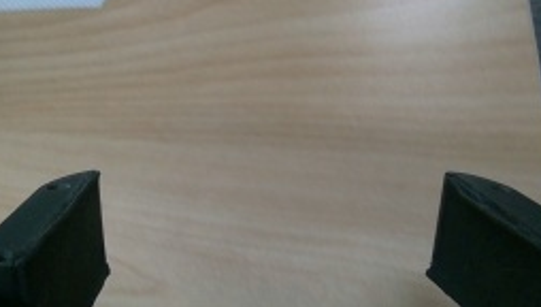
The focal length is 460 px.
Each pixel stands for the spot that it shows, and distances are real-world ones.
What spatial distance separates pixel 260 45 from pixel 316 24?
0.075ft

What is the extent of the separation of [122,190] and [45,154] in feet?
0.12

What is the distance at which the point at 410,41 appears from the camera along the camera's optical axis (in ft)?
0.55

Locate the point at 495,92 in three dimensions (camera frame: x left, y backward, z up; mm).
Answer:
(-70, -151, 19)

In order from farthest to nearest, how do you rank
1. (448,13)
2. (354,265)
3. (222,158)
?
(448,13) → (222,158) → (354,265)

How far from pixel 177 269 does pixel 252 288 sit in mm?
22

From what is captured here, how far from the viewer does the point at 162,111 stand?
0.17 meters

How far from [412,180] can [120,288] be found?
8.9 centimetres

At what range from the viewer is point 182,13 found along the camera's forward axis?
0.20m

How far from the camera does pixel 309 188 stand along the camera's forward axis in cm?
13.9

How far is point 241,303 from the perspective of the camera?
121 millimetres

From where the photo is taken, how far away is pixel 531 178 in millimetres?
133

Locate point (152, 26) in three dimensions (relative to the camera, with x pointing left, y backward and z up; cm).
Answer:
(5.0, -19.4, 5.3)

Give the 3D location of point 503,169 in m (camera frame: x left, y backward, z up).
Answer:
(-0.065, -0.135, -0.005)

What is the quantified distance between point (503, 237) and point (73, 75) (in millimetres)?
165

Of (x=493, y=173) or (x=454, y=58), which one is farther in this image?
(x=454, y=58)

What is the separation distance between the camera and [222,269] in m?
0.13

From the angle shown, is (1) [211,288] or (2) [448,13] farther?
(2) [448,13]

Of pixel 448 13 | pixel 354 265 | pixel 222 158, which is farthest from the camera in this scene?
pixel 448 13

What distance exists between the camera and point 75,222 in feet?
0.26

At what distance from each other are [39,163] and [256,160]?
0.08 m

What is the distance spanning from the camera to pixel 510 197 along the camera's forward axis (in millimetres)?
84

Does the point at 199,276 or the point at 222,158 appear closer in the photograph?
the point at 199,276
